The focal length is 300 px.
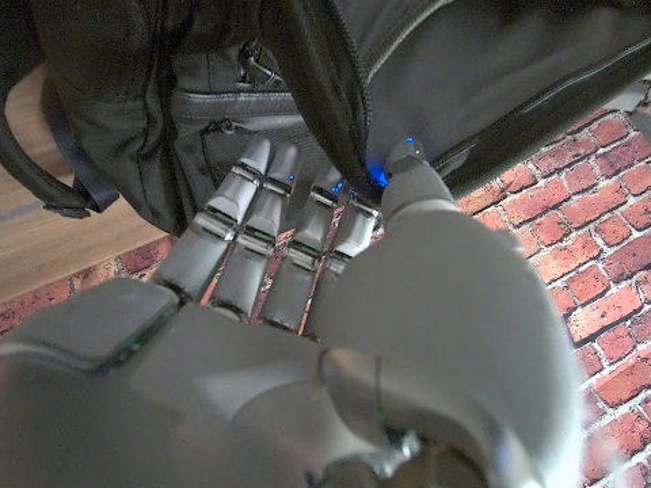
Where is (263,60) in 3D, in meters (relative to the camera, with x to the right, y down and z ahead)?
(-0.044, -0.117, 0.209)

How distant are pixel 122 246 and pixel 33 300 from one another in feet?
0.713

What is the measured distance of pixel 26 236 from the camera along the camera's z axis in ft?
1.372

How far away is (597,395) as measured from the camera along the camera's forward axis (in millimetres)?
687

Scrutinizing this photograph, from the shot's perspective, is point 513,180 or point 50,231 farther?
point 513,180

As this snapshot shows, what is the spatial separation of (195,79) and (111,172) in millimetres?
104

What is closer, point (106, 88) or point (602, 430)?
point (106, 88)

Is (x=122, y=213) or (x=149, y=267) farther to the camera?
(x=149, y=267)

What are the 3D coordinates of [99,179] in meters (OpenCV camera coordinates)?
(-0.248, -0.065, 0.313)

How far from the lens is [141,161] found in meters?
0.231

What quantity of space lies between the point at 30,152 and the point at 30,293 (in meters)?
0.434

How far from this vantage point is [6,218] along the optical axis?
37.1 centimetres

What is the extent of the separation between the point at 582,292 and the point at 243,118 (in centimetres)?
84.5

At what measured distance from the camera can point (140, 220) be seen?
1.755 feet

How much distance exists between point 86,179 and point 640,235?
44.48 inches

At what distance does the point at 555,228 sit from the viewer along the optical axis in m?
0.774

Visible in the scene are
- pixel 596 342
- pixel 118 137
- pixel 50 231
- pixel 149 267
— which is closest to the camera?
pixel 118 137

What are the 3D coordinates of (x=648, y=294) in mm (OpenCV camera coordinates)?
(743, 110, 758)

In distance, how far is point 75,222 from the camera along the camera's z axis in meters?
0.449

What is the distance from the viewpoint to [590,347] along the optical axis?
0.712 m

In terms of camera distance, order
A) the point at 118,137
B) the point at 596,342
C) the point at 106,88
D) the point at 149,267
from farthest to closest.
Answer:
the point at 596,342
the point at 149,267
the point at 118,137
the point at 106,88

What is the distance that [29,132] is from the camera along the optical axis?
0.286 meters

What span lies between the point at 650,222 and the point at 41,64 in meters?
1.183
